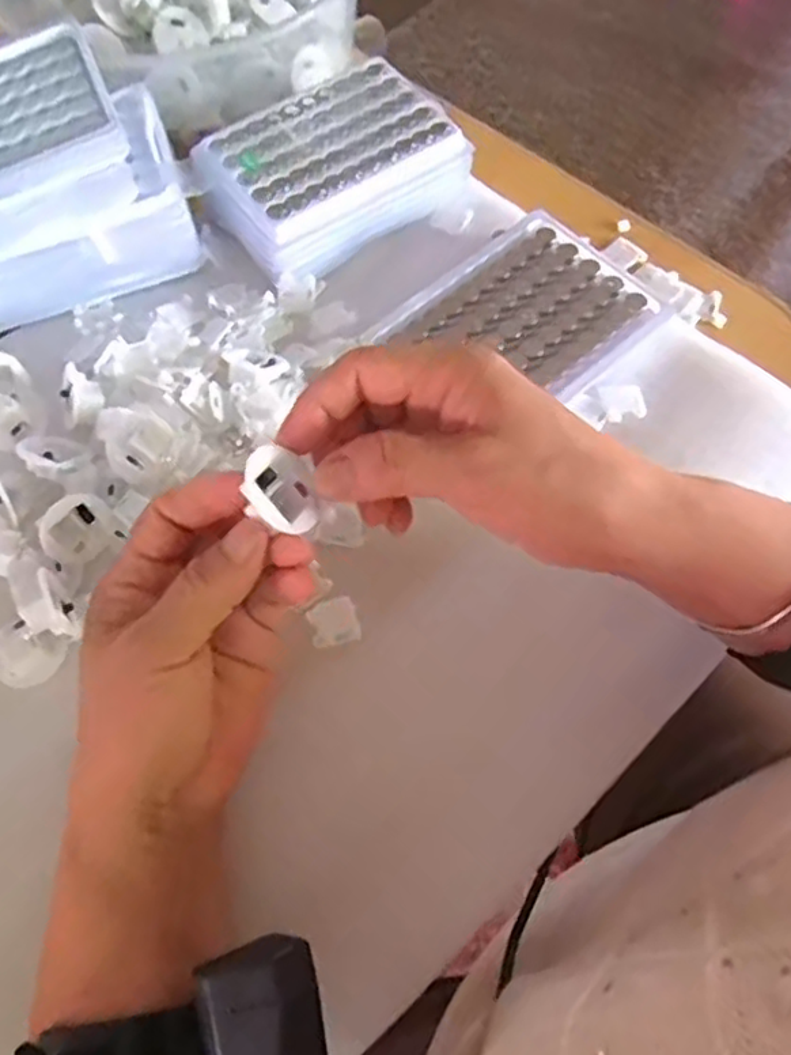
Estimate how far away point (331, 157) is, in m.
0.41
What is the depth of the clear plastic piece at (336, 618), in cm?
33.4
